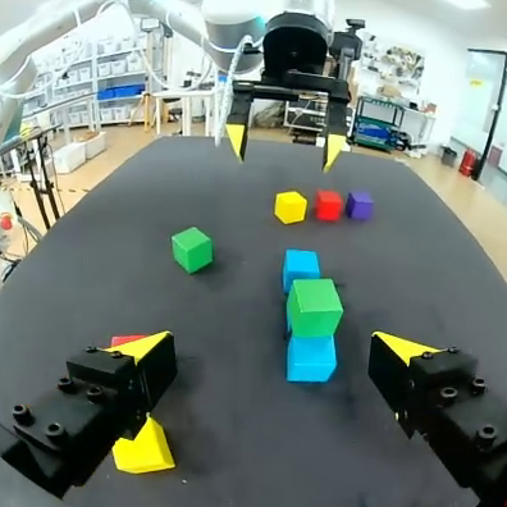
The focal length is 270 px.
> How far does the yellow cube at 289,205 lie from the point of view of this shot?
347 mm
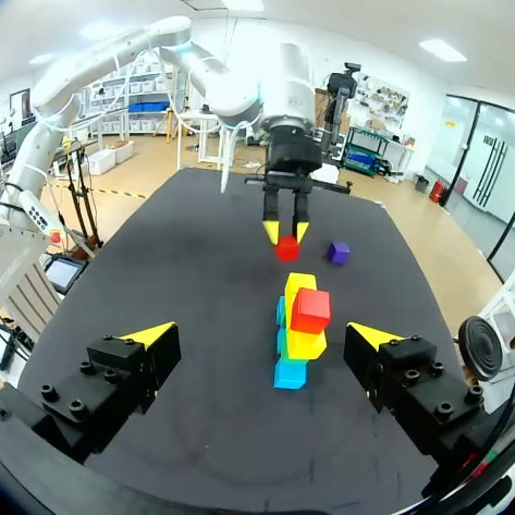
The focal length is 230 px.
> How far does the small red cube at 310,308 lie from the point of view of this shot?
192 mm
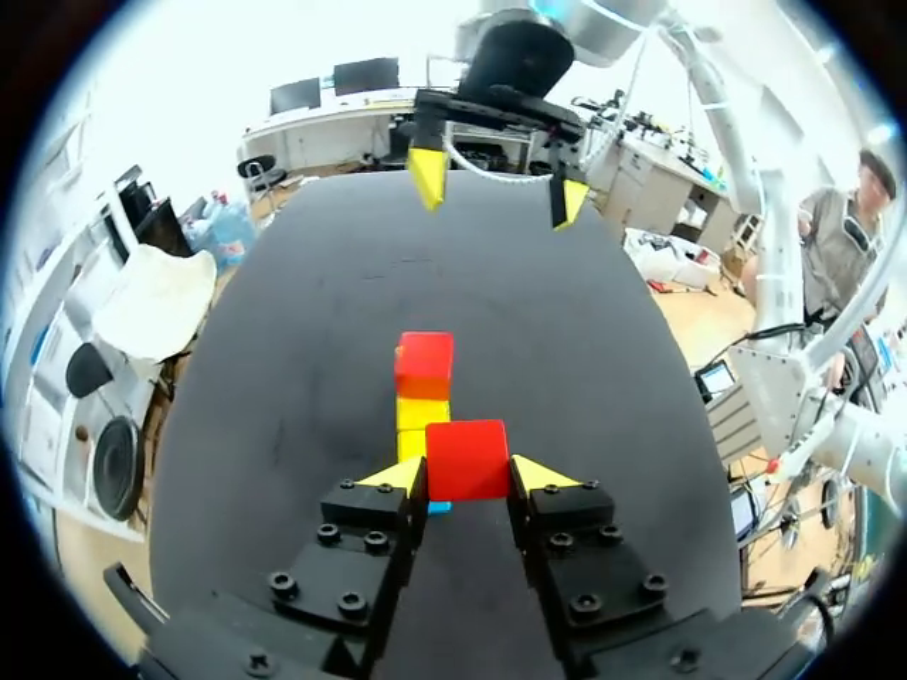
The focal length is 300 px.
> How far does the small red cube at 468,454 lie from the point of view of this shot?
108 mm
